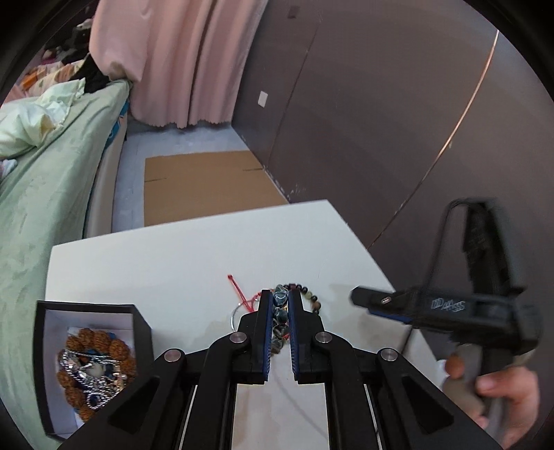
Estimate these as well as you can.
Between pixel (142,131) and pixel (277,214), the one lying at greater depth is pixel (142,131).
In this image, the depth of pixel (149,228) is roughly 0.22 m.
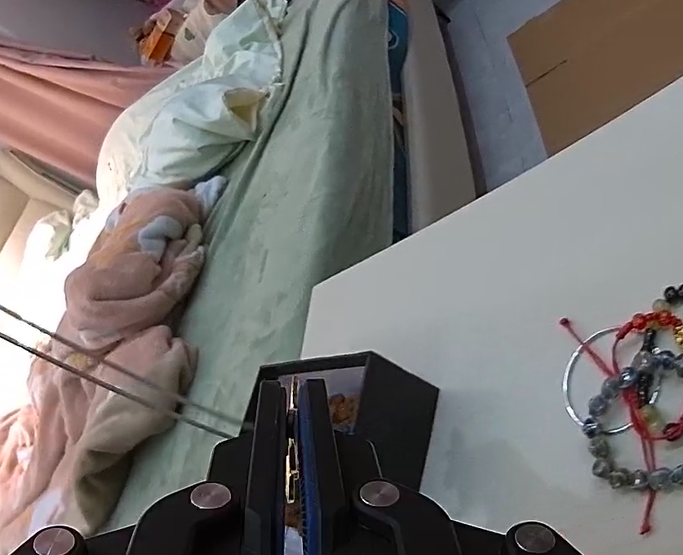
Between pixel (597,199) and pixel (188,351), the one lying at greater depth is pixel (188,351).
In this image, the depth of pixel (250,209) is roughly 0.65 m.
